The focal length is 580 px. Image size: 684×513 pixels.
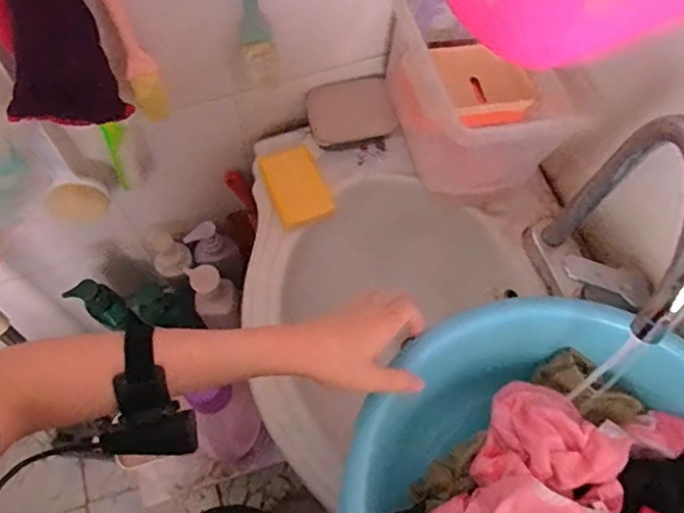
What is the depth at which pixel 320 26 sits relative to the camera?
660mm

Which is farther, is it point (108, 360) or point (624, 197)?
point (624, 197)

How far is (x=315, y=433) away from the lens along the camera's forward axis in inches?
27.29

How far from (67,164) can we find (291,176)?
0.267 meters

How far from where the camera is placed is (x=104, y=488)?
4.348 feet

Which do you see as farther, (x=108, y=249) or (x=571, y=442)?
(x=108, y=249)

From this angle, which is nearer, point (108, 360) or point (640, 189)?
point (108, 360)

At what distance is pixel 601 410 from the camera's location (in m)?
0.589

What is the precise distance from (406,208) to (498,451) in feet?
1.139

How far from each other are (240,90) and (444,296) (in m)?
0.370

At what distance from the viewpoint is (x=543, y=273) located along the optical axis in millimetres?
721

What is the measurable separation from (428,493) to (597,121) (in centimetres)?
39.6

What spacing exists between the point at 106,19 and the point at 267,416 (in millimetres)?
458

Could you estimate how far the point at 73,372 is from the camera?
39.2 centimetres

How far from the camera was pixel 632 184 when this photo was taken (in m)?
0.654

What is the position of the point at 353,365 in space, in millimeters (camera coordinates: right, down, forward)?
(7, 86, 462)

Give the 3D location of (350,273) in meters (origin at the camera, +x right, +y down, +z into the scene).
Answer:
(0.007, 0.022, 0.748)

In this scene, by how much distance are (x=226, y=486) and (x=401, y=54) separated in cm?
110.1

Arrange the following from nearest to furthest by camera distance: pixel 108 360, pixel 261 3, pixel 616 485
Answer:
pixel 108 360 → pixel 616 485 → pixel 261 3

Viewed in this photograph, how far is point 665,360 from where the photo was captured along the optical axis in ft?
1.932

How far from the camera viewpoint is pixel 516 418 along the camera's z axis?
0.573 m

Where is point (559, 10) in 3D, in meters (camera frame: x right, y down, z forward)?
(0.112, -0.129, 0.316)

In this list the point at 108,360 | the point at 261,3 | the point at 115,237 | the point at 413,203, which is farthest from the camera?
the point at 115,237
